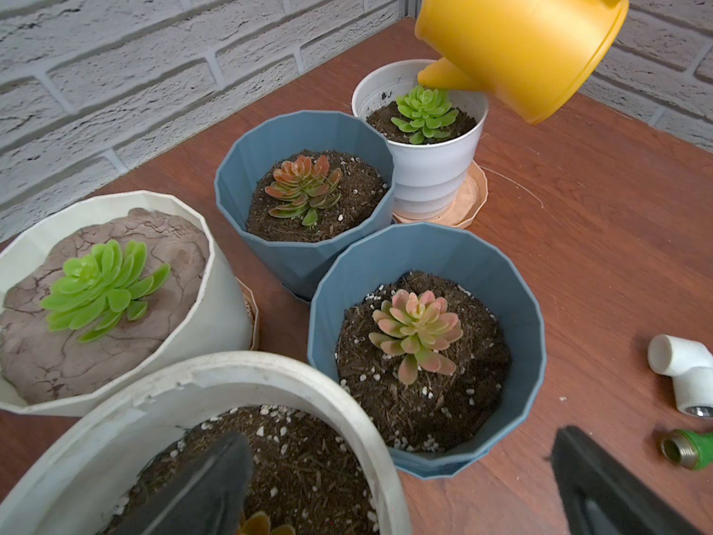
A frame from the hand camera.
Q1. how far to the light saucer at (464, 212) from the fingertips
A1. ~314 mm.

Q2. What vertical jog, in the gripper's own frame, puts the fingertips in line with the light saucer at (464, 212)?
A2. Down 41 mm.

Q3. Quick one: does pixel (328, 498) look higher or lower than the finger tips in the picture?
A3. Lower.

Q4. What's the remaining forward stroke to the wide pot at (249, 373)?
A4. ~54 mm.

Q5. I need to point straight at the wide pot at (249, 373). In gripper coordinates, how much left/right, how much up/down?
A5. Left 75 mm; down 30 mm.

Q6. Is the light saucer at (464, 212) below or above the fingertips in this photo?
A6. Above.

